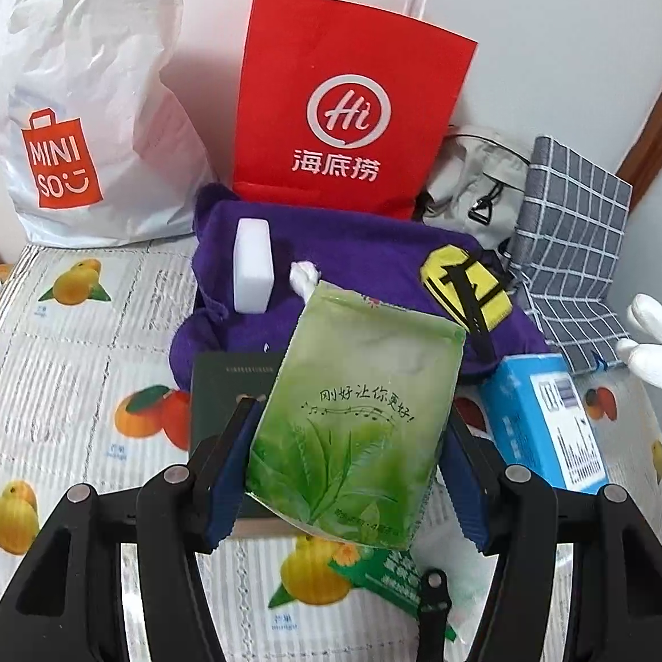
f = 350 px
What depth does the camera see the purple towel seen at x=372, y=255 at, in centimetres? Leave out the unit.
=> 41.5
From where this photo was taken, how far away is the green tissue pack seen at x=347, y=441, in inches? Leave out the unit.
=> 3.8
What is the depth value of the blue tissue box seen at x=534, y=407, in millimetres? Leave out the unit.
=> 264
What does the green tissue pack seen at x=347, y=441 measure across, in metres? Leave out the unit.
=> 0.053
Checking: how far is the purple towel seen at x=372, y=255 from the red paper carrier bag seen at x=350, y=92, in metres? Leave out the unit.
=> 0.191
